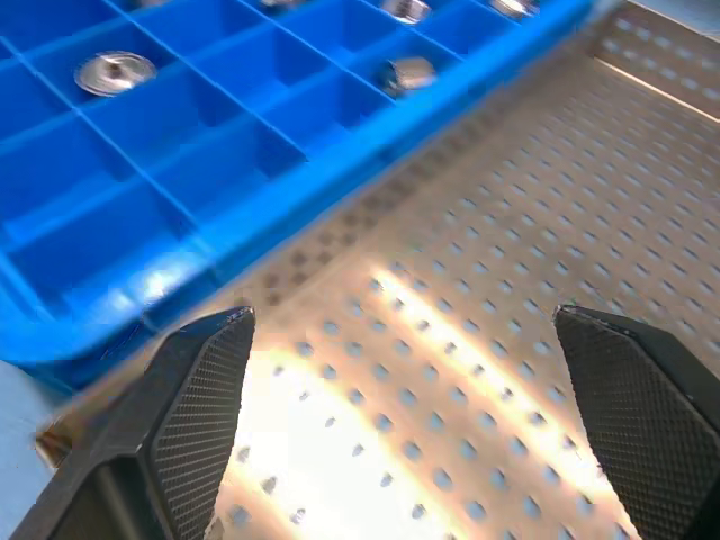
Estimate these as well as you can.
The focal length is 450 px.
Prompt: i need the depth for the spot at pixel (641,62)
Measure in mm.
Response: It's 318mm away.

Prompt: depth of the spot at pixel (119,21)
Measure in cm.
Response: Roughly 24.9cm.

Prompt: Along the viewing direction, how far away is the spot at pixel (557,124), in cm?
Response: Its depth is about 31.1cm.

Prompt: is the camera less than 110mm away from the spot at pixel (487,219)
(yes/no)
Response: no

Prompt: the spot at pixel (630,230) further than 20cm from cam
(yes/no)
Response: yes

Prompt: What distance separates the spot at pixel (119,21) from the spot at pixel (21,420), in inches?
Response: The distance is about 8.4in.

